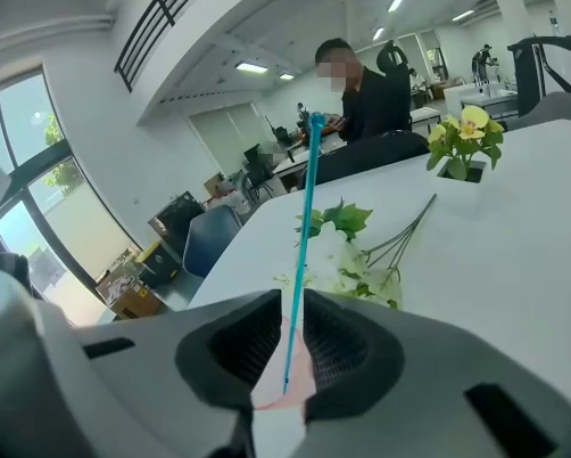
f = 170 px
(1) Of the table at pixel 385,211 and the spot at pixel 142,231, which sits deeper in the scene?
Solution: spot at pixel 142,231
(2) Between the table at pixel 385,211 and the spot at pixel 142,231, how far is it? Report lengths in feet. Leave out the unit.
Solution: 10.3
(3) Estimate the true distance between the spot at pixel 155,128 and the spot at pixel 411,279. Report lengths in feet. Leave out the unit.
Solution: 12.9
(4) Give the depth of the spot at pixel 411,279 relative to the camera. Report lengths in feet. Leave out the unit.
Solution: 0.6
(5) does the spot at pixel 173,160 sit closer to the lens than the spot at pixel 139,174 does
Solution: Nope
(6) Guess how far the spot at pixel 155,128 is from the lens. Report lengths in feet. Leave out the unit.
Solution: 8.0
